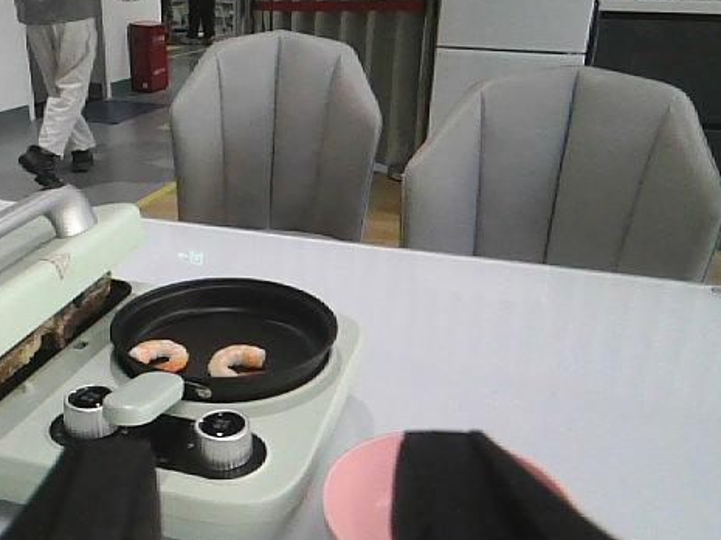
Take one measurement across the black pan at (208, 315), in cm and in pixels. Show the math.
True size ≈ 15.6 cm
Opposite edges: (112, 339), (334, 339)
Apparent size = 334 − 112 = 222 px
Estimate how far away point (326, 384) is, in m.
0.513
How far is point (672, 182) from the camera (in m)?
1.159
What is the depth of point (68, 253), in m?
0.530
